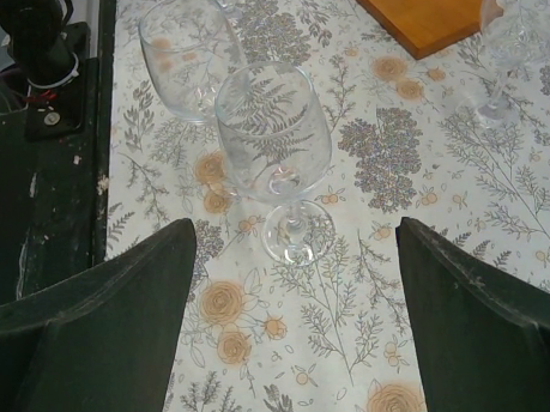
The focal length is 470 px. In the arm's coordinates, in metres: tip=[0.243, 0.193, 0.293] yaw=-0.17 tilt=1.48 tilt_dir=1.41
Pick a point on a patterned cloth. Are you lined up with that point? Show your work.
Patterned cloth: at (295, 361)
Going straight down, the gripper lands at: (325, 390)
Error right in the picture ≈ -0.024 m
Error up in the picture ≈ 0.023 m
Picture right, in the arm's axes = (cos(yaw), sin(yaw)) = (cos(-0.17), sin(-0.17)) = (0.986, -0.169)
Picture up, in the arm's axes = (-sin(yaw), cos(yaw)) = (0.169, 0.986)
Move = error right × picture right + error up × picture up = -0.024 × (0.986, -0.169) + 0.023 × (0.169, 0.986) = (-0.020, 0.027) m
Target = tip + move = (0.243, 0.193) + (-0.020, 0.027) = (0.223, 0.220) m
Distance to move = √((-0.020)² + 0.027²) = 0.034 m
Lined up (within 0.02 m)? 0.034 ≥ 0.02, so no
